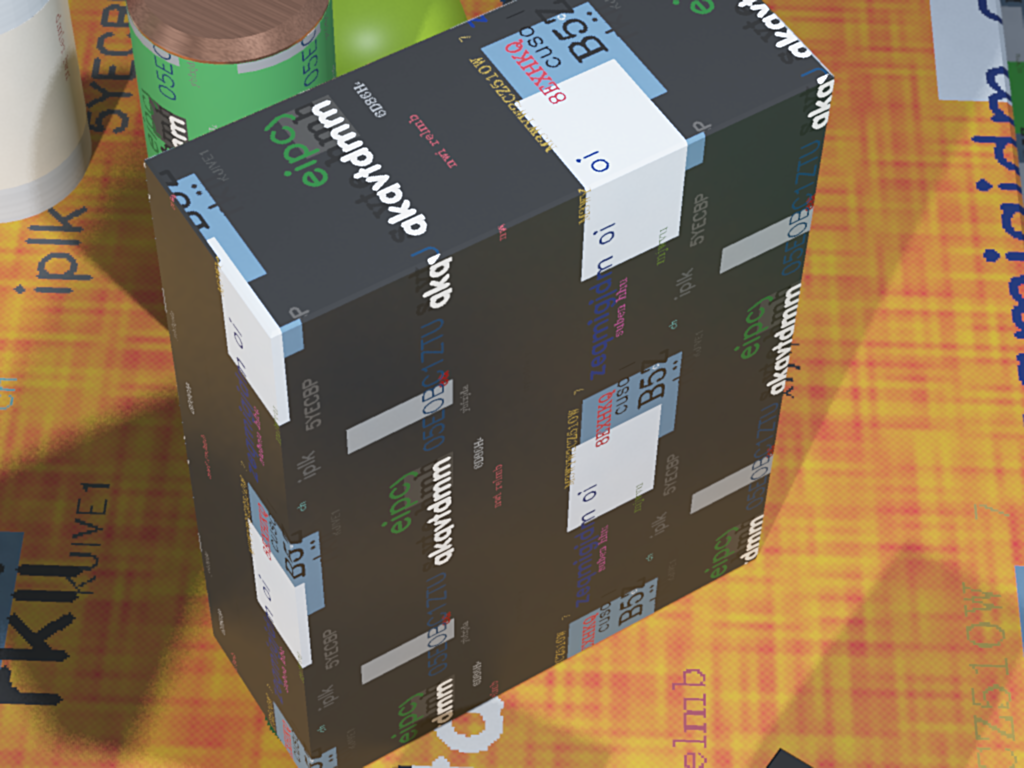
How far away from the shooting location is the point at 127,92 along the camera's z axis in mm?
829

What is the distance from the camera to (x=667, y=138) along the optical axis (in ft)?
1.83

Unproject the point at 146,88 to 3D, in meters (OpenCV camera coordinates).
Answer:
(-0.096, -0.077, 0.683)

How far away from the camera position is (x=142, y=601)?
714mm

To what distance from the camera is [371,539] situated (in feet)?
1.98

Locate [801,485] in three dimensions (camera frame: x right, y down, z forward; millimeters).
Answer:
(82, 29, 741)

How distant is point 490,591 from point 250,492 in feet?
0.27

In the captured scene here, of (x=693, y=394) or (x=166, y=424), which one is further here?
(x=166, y=424)

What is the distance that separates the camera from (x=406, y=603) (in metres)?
0.63

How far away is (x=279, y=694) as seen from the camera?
66.5 cm

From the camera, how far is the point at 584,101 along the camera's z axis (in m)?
0.56

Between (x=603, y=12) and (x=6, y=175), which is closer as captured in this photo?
(x=603, y=12)

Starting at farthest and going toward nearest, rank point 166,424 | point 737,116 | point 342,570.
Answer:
point 166,424, point 342,570, point 737,116

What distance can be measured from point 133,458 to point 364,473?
0.18 metres

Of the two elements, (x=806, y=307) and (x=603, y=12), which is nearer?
(x=603, y=12)

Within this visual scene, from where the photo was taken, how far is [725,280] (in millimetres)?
608

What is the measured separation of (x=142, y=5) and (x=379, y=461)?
0.16 metres

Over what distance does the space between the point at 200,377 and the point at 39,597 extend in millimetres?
148

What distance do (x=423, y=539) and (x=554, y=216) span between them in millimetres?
102

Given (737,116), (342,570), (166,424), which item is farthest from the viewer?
(166,424)

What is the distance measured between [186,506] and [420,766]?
0.11 meters

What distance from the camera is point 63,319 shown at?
0.77m

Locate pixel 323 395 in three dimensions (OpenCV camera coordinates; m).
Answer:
(-0.040, 0.002, 0.550)
